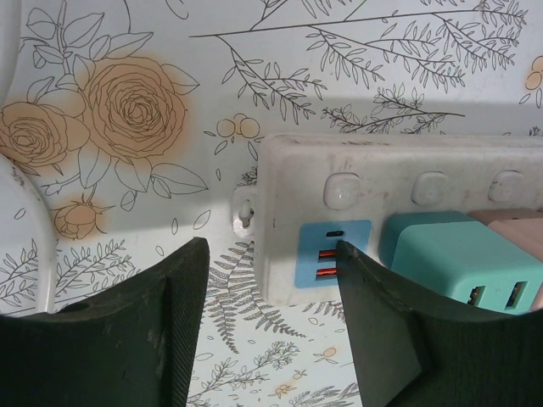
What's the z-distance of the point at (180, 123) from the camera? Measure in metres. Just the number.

0.143

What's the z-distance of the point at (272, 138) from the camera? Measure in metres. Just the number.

0.145

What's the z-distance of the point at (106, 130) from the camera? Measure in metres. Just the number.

0.137

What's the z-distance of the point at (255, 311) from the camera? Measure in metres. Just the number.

0.194

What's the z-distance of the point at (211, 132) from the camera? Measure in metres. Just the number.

0.147

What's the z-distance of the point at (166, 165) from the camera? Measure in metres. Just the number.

0.149

